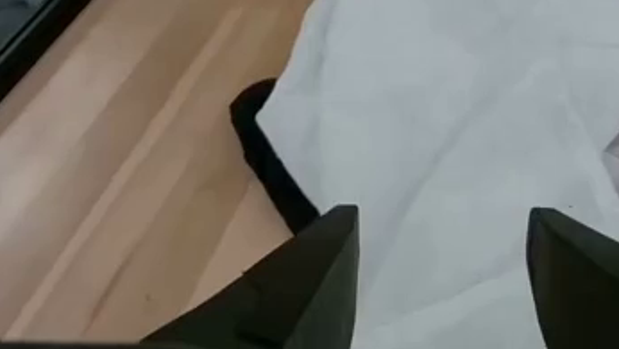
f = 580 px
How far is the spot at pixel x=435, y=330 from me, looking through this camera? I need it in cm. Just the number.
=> 21
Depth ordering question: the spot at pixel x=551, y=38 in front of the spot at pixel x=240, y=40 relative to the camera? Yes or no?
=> yes
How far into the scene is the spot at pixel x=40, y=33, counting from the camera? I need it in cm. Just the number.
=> 49
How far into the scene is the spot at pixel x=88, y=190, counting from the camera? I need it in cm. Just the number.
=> 38
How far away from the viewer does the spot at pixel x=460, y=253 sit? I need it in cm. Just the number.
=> 21
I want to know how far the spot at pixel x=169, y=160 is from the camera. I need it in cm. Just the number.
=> 37
